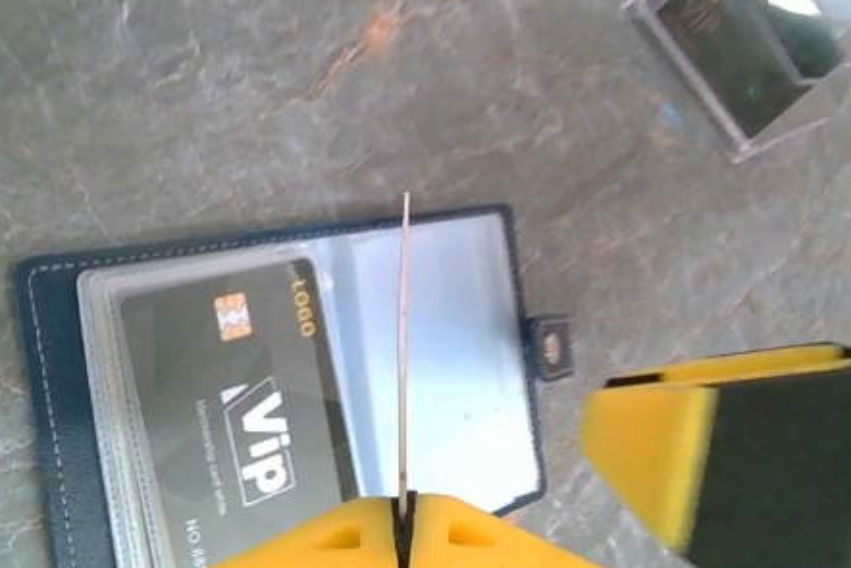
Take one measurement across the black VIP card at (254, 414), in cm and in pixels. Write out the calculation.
True size ≈ 5.3 cm
Endpoints: (144, 436), (339, 399)
Apparent size = √((339 - 144)² + (436 - 399)²) = 198 px
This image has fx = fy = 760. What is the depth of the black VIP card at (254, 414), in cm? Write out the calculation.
Distance from the camera = focal length · true size / apparent size = 760 · 5.3 / 198 = 20.3 cm
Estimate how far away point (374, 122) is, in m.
0.237
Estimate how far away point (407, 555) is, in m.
0.075
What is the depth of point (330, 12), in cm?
23.0
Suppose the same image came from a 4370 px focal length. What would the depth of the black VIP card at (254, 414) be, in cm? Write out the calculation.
Distance from the camera = focal length · true size / apparent size = 4370 · 5.3 / 198 = 117.0 cm
